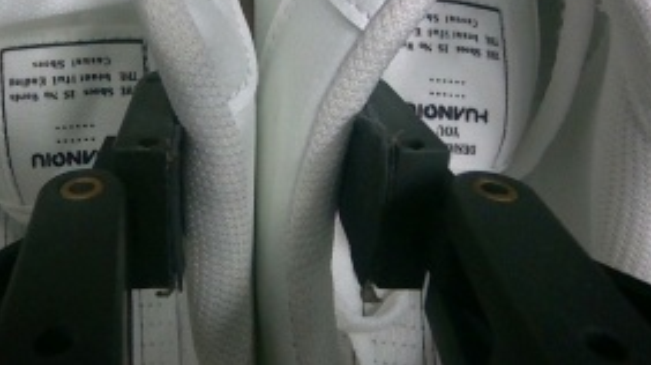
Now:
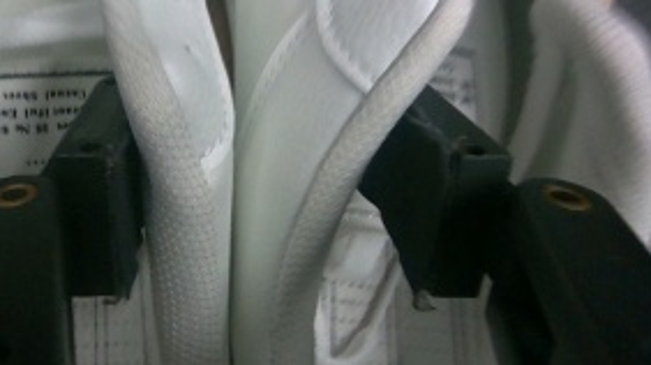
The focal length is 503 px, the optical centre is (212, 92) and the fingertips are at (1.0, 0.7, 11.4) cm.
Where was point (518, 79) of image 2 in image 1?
[548, 31]
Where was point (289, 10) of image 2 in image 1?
out of view
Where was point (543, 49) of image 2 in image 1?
out of view
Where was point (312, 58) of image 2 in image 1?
[314, 4]
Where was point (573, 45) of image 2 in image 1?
out of view
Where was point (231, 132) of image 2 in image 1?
[254, 78]
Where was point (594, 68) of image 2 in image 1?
[619, 5]
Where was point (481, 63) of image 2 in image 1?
[508, 17]
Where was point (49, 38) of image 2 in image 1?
[76, 6]
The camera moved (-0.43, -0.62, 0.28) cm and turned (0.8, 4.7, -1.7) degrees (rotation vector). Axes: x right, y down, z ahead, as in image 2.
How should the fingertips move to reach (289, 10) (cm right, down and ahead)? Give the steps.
Match in image 1: out of view, so can't triangulate
Depth ≈ 11.8 cm
Right of the camera = (x − centre x) × depth ÷ focal length = (289 − 212) × 11.8 ÷ 503 = 1.8 cm
Down from the camera = (y − centre y) × depth ÷ focal length = (10 − 92) × 11.8 ÷ 503 = -1.9 cm
From the fingertips = (right, down, depth) − fingertips = (1.8, -1.9, 11.8) − (1.0, 0.7, 11.4) = (0.8, -2.6, 0.4) cm
Between the fingers? no
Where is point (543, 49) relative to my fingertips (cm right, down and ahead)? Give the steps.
Match in image 1: out of view, so can't triangulate
Depth ≈ 13.2 cm
Right of the camera = (x − centre x) × depth ÷ focal length = (543 − 212) × 13.2 ÷ 503 = 8.7 cm
Down from the camera = (y − centre y) × depth ÷ focal length = (49 − 92) × 13.2 ÷ 503 = -1.1 cm
From the fingertips = (right, down, depth) − fingertips = (8.7, -1.1, 13.2) − (1.0, 0.7, 11.4) = (7.7, -1.8, 1.8) cm
Between the fingers? no
